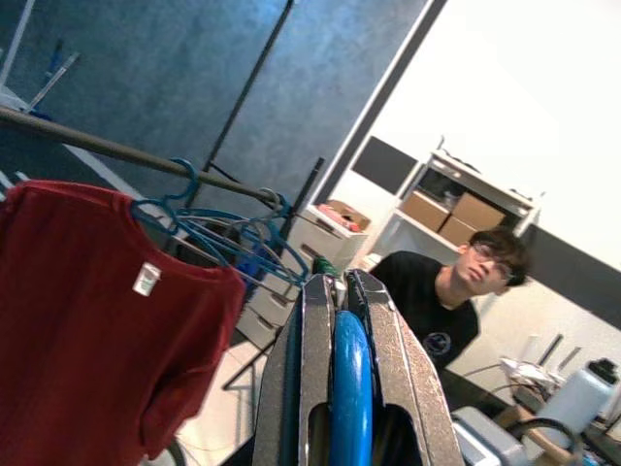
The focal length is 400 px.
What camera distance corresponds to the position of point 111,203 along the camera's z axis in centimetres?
51.8

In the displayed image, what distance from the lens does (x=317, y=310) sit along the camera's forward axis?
0.08 metres

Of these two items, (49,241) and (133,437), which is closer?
(49,241)

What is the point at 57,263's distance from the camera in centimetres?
50.9

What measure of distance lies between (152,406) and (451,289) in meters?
0.94

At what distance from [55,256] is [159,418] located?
32.2cm

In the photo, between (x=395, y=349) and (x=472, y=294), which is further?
(x=472, y=294)

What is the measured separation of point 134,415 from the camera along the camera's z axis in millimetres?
634

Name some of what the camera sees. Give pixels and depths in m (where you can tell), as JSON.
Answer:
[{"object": "person", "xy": [457, 292], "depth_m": 1.253}, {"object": "blue hanger", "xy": [351, 389]}]

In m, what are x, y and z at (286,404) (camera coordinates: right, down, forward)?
(-0.004, 0.030, 0.068)

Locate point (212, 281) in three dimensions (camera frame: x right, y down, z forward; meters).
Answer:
(-0.155, 0.078, 0.623)

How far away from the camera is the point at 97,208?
20.14 inches

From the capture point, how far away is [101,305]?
1.784 feet

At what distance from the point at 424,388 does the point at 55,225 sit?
0.55 meters

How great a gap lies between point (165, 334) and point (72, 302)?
140mm

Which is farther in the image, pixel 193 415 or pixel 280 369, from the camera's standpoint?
pixel 193 415

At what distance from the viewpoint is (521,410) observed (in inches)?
48.77

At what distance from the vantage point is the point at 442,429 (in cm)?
6.4
